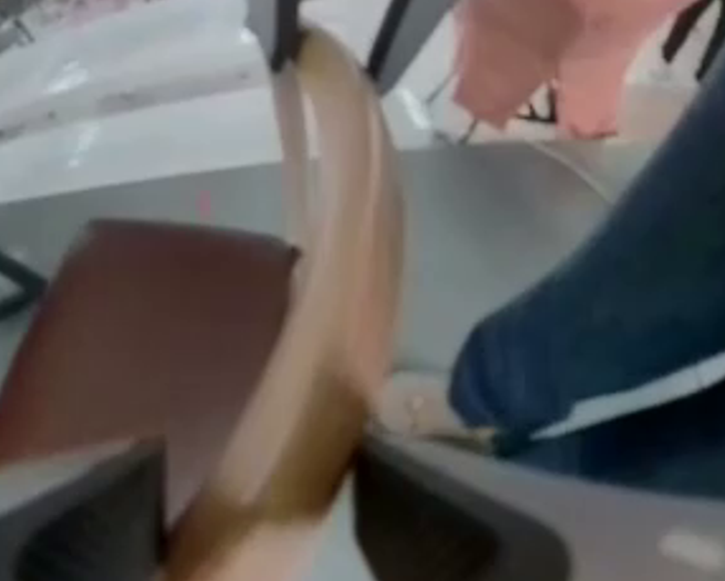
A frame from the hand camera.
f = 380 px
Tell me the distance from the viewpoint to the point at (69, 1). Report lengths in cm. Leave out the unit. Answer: 114.3
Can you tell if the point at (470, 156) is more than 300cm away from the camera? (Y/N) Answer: N
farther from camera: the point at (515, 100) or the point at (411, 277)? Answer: point at (515, 100)
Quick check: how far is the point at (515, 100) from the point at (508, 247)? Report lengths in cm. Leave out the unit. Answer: 49.8
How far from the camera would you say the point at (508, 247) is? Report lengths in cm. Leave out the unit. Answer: 96.3
